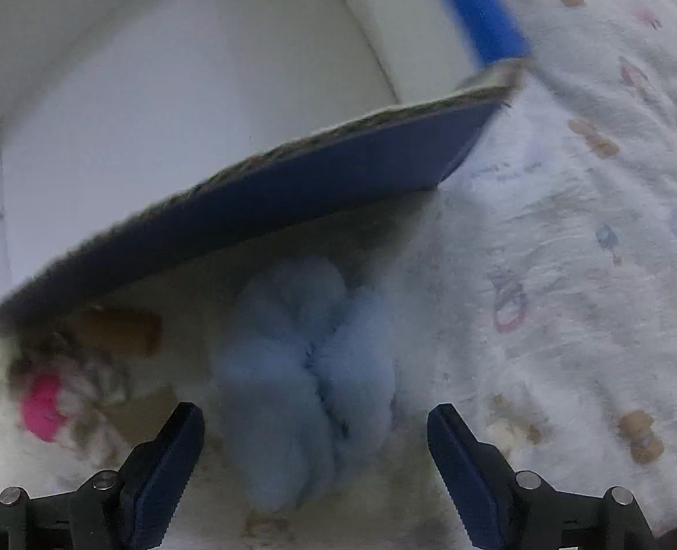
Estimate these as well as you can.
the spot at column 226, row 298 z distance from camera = 17 centimeters
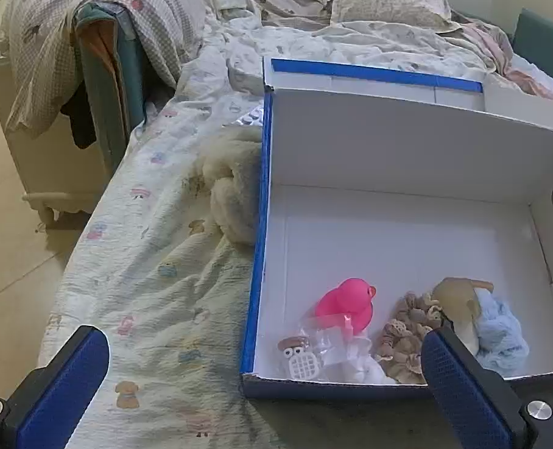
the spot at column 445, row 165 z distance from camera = 36 centimeters
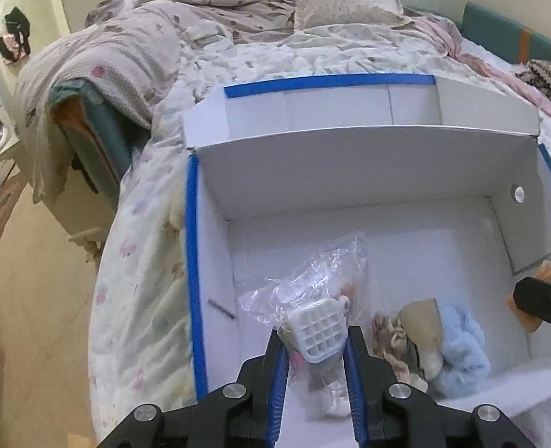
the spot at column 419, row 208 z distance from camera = 32 centimeters
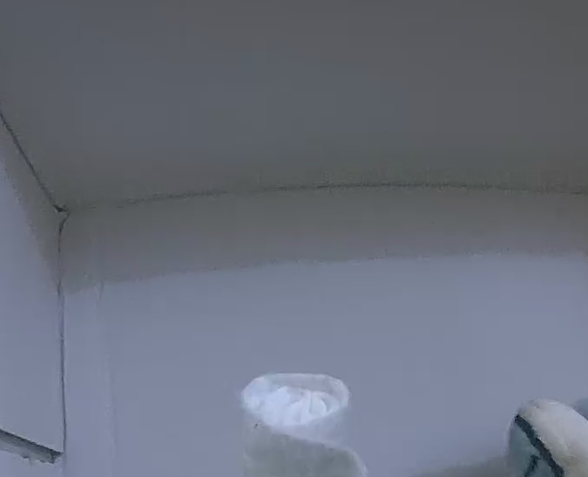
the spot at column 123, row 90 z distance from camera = 17 centimeters
